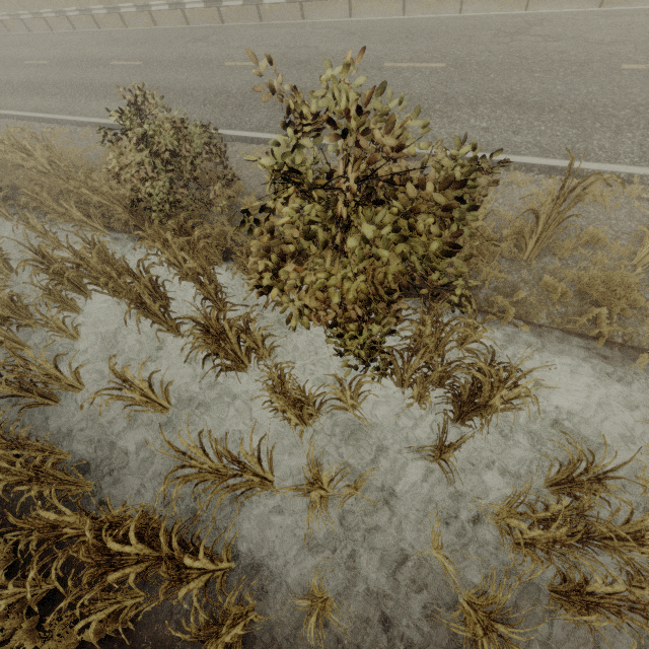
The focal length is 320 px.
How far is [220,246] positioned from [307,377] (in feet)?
11.6

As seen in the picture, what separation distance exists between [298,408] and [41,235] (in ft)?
27.0

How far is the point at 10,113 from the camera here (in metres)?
12.8

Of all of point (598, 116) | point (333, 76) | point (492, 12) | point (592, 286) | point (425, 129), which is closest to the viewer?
point (333, 76)

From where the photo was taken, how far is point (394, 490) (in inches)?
185

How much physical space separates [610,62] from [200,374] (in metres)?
12.0

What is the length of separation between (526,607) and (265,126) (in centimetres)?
1122

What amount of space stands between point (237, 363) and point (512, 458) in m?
4.42

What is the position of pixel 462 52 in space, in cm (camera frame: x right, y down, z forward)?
(396, -779, 928)

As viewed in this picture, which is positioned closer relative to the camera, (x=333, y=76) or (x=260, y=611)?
(x=333, y=76)

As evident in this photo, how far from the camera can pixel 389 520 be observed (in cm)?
452

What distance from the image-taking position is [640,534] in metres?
3.33

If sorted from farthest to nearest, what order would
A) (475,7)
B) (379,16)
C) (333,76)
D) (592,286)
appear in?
1. (379,16)
2. (475,7)
3. (592,286)
4. (333,76)

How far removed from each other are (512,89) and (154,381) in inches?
419

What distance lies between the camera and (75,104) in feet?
39.6

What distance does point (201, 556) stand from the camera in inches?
138

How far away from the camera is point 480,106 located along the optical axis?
26.0 feet

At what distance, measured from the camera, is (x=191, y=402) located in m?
5.92

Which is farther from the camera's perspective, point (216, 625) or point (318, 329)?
point (318, 329)

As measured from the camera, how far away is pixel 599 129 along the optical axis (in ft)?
22.6

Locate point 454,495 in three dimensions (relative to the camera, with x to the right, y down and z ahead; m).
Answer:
(1.83, 2.40, 4.56)

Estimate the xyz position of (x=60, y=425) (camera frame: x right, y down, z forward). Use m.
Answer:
(-4.92, 1.88, 6.04)

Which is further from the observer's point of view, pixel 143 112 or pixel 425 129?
pixel 143 112
